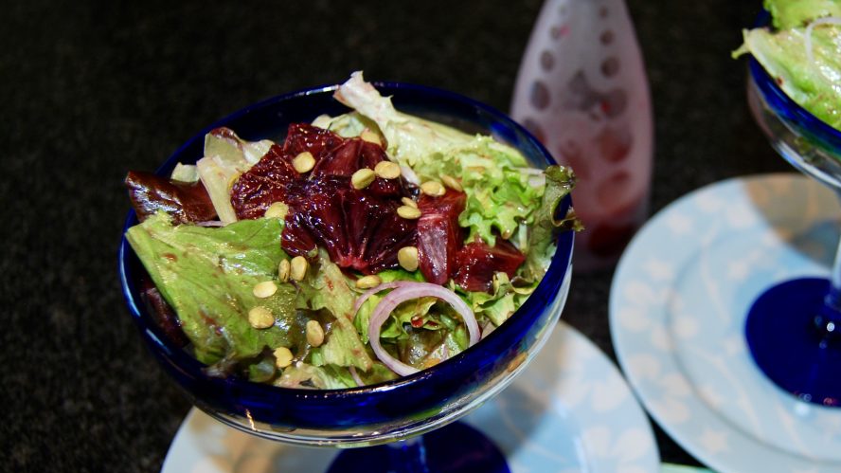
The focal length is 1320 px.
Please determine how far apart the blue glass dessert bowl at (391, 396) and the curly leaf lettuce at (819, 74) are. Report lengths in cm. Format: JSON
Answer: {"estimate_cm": 19}
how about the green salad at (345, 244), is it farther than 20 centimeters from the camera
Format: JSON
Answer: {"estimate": true}
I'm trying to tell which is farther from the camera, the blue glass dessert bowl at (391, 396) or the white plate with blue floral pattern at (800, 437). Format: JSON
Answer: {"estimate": "white plate with blue floral pattern"}
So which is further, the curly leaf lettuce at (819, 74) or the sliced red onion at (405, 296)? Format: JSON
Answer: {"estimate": "curly leaf lettuce"}
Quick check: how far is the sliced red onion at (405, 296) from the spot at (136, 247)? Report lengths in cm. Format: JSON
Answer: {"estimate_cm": 8}
